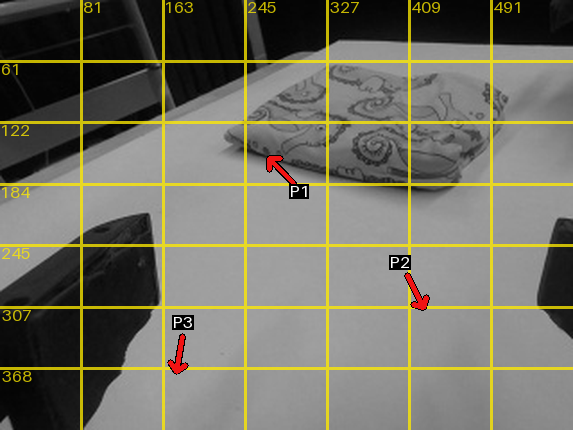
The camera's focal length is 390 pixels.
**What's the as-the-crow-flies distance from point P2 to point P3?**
Straight-line distance, point P2 to point P3: 12.9cm.

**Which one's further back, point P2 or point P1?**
Checking point P2 against point P1, the farther from the camera turns out to be point P1.

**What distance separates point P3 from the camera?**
The estimated depth of point P3 from the camera is 19.6cm.

